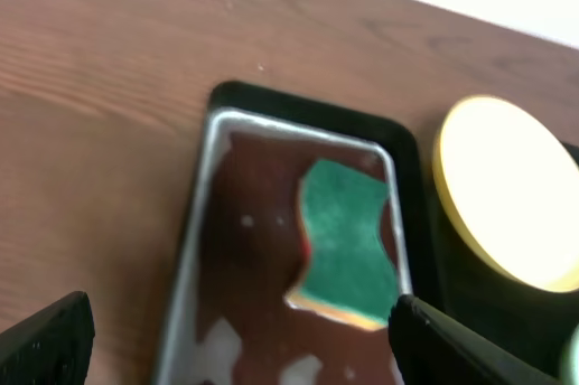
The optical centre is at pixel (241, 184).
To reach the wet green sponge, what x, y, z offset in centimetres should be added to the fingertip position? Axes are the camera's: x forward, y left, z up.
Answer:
[16.3, -7.4, -4.0]
